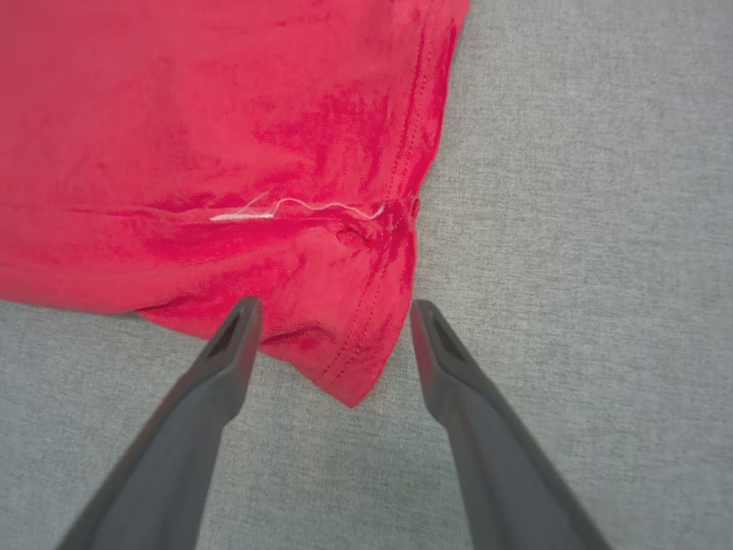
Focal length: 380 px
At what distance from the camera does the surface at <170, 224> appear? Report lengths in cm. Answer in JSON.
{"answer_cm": 16.0}

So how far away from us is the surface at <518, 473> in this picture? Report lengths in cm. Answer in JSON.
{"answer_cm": 6.4}

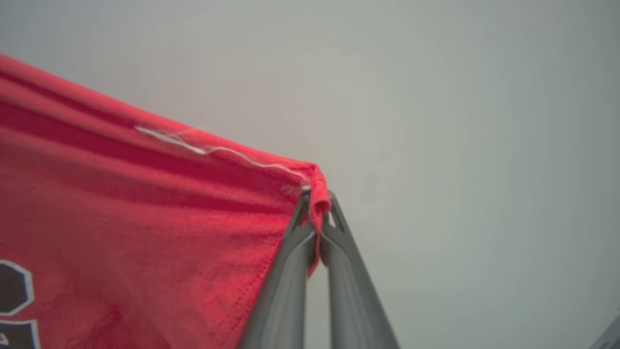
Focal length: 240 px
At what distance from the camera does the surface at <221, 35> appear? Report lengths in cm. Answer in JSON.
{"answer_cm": 30.8}

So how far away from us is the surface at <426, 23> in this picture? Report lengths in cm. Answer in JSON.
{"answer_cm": 27.6}

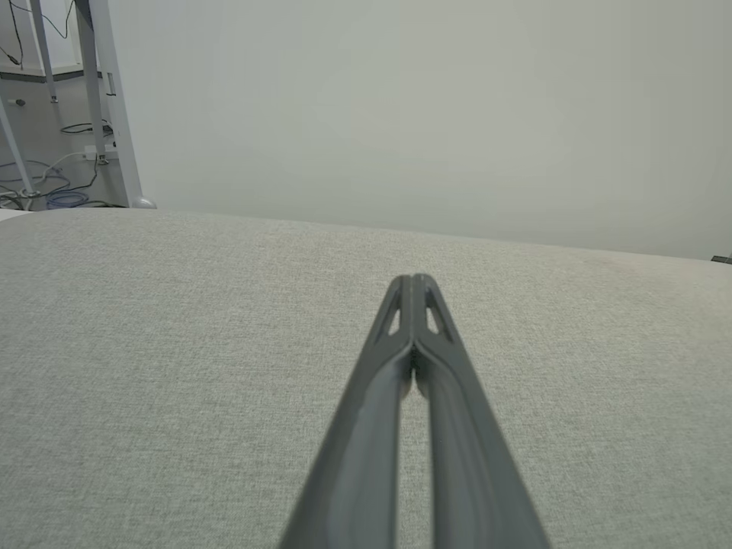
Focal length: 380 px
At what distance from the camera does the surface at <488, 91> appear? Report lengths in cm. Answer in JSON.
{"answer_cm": 56.8}

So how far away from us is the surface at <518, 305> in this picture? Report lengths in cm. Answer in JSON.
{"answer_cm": 34.2}

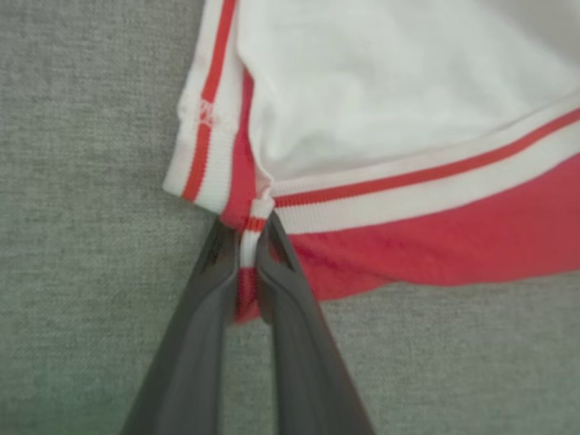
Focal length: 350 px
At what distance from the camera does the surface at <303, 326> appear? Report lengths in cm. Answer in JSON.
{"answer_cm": 7.1}

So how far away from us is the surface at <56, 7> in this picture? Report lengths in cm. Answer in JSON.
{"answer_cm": 8.1}

